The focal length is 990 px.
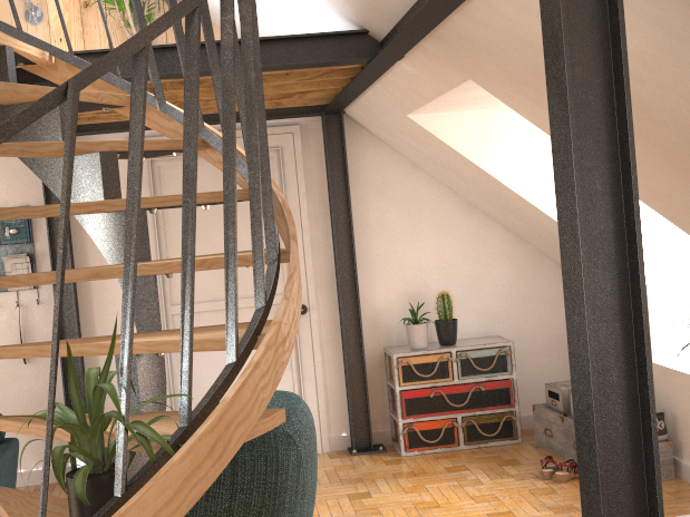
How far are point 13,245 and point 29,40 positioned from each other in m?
2.70

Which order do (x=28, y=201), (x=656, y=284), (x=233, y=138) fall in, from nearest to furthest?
1. (x=233, y=138)
2. (x=656, y=284)
3. (x=28, y=201)

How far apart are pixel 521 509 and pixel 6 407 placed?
3.54m

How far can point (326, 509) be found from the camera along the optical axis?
562cm

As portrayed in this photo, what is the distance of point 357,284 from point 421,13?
11.4 ft

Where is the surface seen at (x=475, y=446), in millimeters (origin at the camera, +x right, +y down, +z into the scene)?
(878, 1267, 6712)

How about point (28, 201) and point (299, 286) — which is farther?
point (28, 201)

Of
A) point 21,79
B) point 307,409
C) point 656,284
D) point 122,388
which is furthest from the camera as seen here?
point 656,284

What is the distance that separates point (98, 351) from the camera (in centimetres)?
309

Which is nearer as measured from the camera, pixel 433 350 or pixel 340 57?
pixel 340 57

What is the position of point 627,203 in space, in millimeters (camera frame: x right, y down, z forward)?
(615, -121, 2178)

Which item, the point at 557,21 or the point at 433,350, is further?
the point at 433,350

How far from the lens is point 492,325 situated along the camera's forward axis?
23.3ft

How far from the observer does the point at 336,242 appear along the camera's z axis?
6.78 metres

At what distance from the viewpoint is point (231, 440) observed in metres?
2.64

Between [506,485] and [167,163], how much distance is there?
3071 mm

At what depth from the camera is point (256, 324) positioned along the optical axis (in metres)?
2.89

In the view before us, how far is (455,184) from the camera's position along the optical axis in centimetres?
672

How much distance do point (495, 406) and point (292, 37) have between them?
3.26 metres

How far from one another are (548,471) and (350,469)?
1.31 meters

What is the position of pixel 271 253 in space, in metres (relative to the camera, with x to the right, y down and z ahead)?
(-0.24, -0.02, 3.19)

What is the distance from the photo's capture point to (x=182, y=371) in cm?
263

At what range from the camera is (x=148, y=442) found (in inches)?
98.9
